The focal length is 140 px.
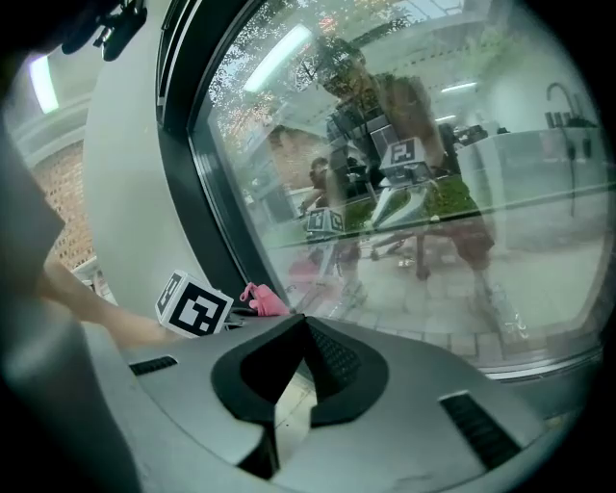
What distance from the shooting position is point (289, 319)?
3.73 inches

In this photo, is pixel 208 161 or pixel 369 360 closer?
pixel 369 360

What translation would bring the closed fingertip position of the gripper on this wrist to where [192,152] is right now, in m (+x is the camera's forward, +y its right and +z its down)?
(0.250, -0.361, -0.349)

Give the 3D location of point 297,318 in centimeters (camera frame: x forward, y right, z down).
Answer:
(9.6, -0.5, 5.4)

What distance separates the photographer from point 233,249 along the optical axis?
1.426ft

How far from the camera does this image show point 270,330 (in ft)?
0.248

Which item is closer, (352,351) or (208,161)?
(352,351)

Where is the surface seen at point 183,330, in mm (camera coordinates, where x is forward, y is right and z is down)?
(116, -132, 96)

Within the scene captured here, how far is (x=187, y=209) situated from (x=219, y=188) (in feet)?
0.399

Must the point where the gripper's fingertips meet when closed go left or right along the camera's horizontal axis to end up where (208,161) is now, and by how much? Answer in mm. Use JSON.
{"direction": "left", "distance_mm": 305}

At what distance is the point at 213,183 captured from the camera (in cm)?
39.9

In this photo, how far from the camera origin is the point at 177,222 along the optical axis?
34.4 cm

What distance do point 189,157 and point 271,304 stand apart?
0.510 m

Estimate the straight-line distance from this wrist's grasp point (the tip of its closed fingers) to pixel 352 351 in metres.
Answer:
0.058

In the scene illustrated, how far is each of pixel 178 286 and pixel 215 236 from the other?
0.314 metres

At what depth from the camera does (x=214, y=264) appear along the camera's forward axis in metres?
0.401

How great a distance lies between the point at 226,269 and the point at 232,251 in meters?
0.058

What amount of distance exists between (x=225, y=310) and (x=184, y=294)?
2.04 inches

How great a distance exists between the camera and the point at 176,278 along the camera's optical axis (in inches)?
5.65

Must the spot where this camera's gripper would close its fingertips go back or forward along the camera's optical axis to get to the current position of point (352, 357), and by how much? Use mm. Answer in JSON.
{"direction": "back", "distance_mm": 52}

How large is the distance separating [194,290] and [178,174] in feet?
1.380

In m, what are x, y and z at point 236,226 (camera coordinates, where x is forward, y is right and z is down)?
(0.447, -0.223, -0.053)

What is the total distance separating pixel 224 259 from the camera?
0.418 metres

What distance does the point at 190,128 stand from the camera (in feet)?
1.068
